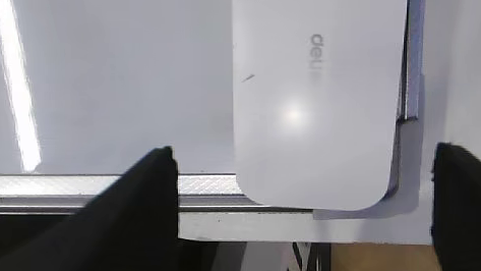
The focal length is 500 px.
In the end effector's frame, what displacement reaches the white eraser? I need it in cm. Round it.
right 1 cm, up 1 cm, forward 7 cm
